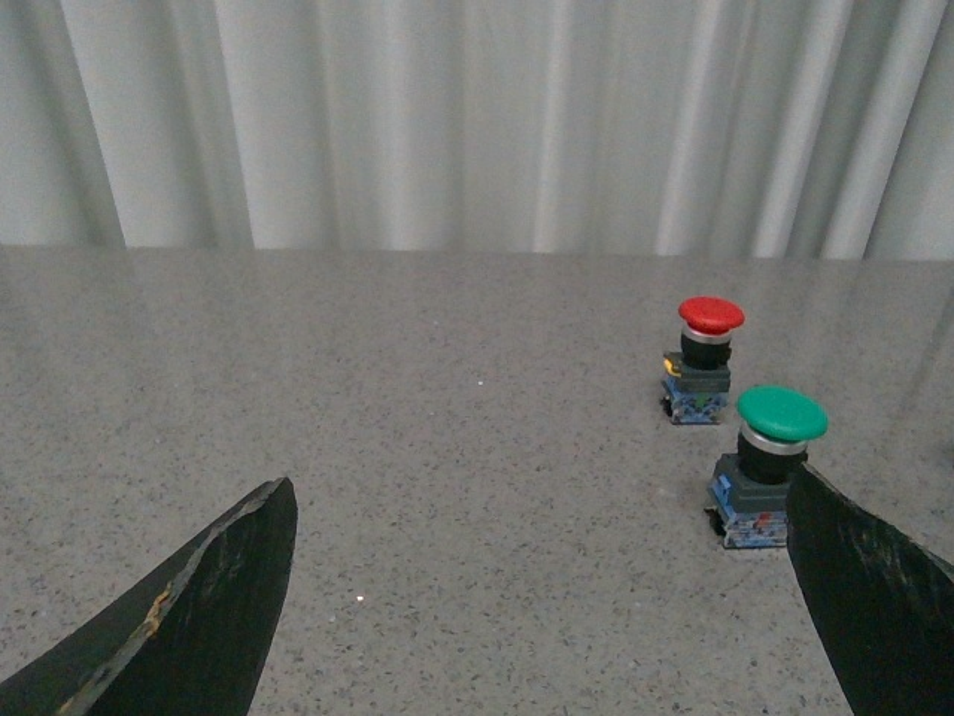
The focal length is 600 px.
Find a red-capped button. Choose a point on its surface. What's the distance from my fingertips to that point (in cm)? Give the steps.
Where the fingertips would meet: pixel (536, 474), depth ≈ 10.2 cm
Red-capped button: pixel (710, 313), depth ≈ 35.7 cm
Forward = object depth − fingertip depth = 35.7 − 10.2 = 25.5 cm
Right of the fingertips ≈ 13.0 cm
Down from the fingertips ≈ -5.0 cm
Distance = √(forward² + right² + down²) = √(25.5² + 13.0² + (-5.0)²) = 29.1 cm
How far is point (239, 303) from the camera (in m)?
0.55
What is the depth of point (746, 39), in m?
0.59
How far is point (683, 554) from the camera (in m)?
0.29
